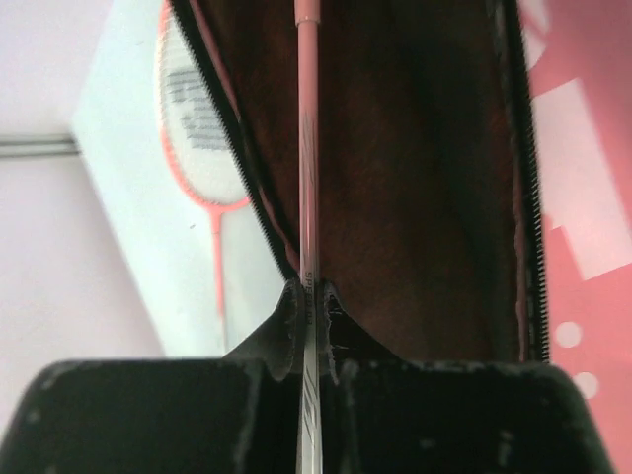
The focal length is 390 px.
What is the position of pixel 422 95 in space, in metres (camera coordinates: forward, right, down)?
(0.179, 0.047, -0.069)

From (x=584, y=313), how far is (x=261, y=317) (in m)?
0.30

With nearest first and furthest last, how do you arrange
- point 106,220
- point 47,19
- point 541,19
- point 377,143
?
point 377,143 < point 541,19 < point 47,19 < point 106,220

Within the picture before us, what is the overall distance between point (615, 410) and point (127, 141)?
59.2 cm

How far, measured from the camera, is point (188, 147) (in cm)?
44.3

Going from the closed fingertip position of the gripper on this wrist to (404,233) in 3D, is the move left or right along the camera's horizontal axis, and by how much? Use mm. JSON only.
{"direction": "right", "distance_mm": 41}

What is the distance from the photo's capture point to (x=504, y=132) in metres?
0.17

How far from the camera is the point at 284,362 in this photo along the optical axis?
7.7 cm

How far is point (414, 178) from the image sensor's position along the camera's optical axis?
0.598 feet

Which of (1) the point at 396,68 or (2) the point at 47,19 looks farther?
(2) the point at 47,19

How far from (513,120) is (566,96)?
0.210 ft

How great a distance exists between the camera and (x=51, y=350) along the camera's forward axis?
0.56 metres

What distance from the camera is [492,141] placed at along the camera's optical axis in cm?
17.3

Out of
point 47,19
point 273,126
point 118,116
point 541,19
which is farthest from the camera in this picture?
point 118,116

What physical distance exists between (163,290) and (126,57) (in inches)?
12.57

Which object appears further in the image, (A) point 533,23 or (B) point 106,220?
(B) point 106,220

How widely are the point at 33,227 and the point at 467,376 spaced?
0.75 meters

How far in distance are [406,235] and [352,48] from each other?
0.09 m

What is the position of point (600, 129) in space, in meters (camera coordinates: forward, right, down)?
(0.199, 0.146, -0.059)

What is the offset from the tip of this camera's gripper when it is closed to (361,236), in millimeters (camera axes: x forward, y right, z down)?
(25, 20, -21)

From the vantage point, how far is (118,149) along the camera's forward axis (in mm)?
561

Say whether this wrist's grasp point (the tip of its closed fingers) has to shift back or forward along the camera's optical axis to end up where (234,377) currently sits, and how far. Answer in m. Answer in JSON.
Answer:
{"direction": "back", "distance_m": 0.115}

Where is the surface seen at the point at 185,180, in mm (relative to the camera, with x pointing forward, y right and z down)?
(464, -163, -76)

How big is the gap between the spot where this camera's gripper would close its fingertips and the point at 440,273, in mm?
70

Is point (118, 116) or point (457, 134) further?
point (118, 116)

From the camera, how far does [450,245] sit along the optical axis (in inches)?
7.31

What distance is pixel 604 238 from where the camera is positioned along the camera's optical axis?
20.8cm
